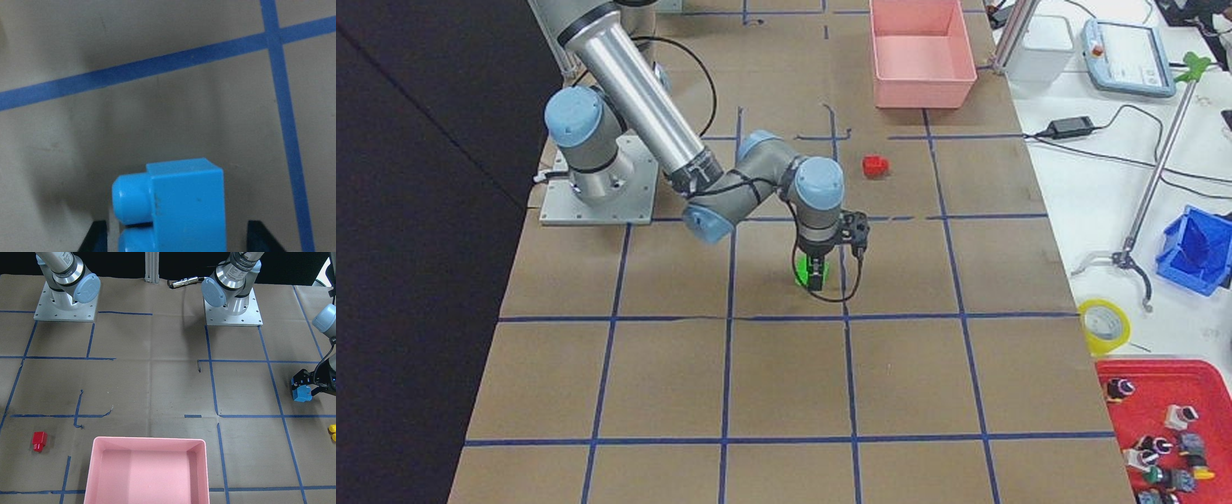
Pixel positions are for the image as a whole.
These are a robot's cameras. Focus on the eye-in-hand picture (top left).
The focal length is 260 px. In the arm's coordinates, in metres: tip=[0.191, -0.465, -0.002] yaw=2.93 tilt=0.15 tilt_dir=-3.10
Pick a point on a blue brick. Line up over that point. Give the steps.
Blue brick: at (175, 216)
Going straight down, the gripper lands at: (179, 227)
Gap right in the image ≈ -0.008 m
Gap up in the image ≈ 0.019 m
Image right, in the arm's axes = (cos(yaw), sin(yaw)) = (cos(2.93), sin(2.93)) = (-0.978, 0.210)
Image up, in the arm's axes = (-sin(yaw), cos(yaw)) = (-0.210, -0.978)
Move = gap right × image right + gap up × image up = -0.008 × (-0.978, 0.210) + 0.019 × (-0.210, -0.978) = (0.004, -0.020) m
New position = tip + move = (0.191, -0.465) + (0.004, -0.020) = (0.195, -0.485) m
Length of the move = √(0.004² + (-0.020)²) = 0.02040 m
Lined up to begin with (within 0.02 m)? 0.02040 ≥ 0.02, so no
